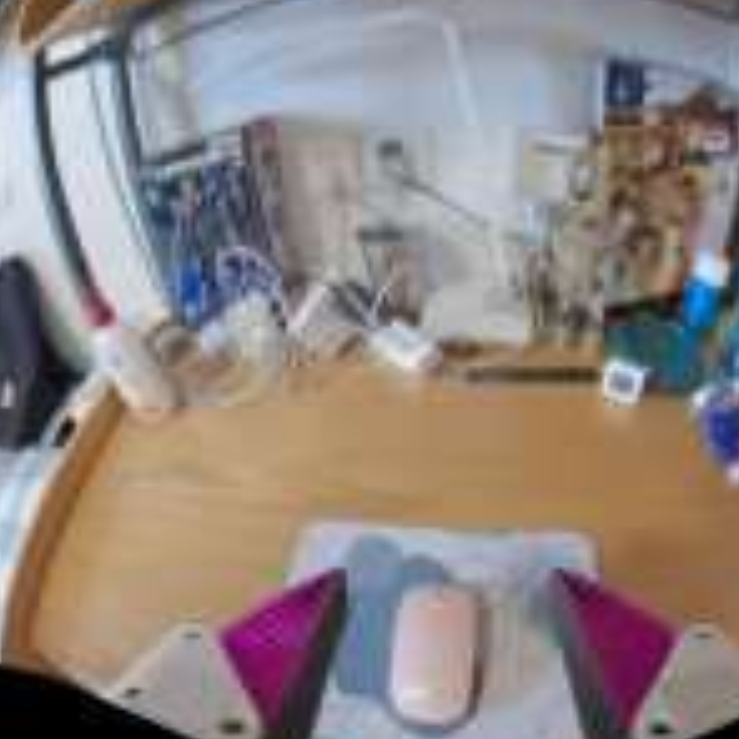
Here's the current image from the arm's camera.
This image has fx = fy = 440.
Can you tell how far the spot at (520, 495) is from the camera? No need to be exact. 0.38 m
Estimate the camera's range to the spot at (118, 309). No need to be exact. 0.82 m
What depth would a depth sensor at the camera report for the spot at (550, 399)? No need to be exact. 0.46 m
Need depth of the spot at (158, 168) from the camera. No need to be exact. 0.52 m
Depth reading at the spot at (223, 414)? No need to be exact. 0.54 m
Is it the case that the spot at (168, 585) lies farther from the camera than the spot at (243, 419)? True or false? false
